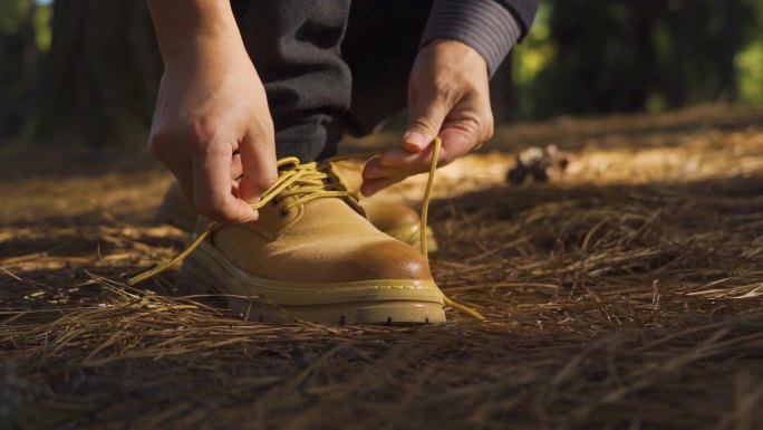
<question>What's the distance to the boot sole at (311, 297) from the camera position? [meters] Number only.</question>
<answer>1.140</answer>
